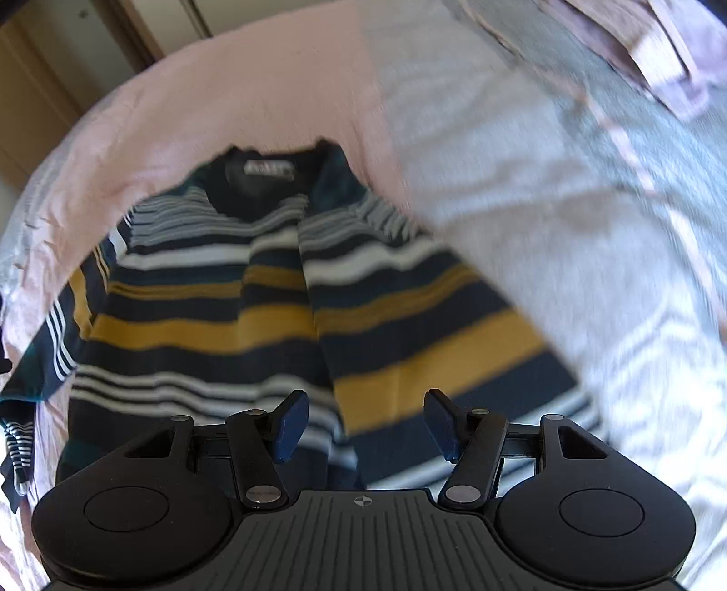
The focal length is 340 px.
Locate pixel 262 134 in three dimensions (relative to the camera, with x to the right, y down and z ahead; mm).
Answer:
(-142, -246, 394)

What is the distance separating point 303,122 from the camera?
387 millimetres

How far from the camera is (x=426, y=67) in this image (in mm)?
401

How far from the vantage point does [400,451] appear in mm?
195

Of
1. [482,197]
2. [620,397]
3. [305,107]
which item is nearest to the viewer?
[620,397]

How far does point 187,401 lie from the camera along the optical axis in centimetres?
24.1

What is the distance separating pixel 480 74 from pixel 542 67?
0.380 feet

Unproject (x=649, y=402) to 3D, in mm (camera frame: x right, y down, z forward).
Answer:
(209, 64, 180)

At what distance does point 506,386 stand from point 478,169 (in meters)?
0.216

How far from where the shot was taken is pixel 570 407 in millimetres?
188

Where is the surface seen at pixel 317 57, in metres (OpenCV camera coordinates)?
(-0.090, -0.469, 0.476)

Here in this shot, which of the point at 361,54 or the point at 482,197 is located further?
the point at 361,54

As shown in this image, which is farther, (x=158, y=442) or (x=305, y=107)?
(x=305, y=107)

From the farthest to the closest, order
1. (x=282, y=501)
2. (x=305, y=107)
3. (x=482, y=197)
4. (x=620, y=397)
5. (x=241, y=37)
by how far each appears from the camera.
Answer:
(x=241, y=37) → (x=305, y=107) → (x=482, y=197) → (x=620, y=397) → (x=282, y=501)

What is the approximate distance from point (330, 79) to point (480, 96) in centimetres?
23.6

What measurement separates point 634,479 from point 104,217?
24.89 inches

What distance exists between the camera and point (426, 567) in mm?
42

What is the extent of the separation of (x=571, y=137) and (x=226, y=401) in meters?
0.442

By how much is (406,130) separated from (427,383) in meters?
0.287

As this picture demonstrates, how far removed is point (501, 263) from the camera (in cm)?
26.0

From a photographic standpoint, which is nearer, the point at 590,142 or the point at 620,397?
the point at 620,397

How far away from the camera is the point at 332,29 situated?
524 mm

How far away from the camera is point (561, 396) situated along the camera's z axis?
191mm
